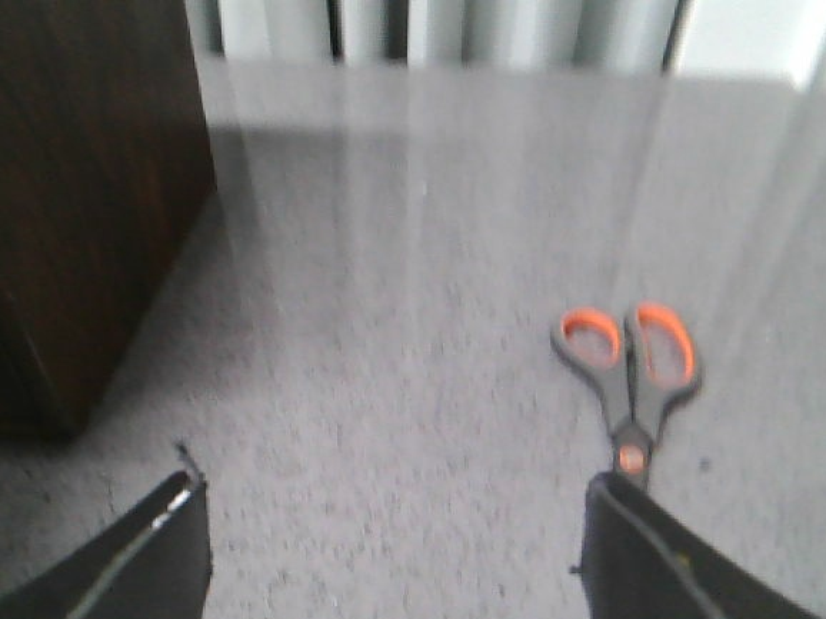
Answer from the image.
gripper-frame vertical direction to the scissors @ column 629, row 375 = down
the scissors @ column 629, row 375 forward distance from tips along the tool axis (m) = 0.238
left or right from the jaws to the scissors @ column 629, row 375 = right
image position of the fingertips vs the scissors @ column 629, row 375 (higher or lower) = lower
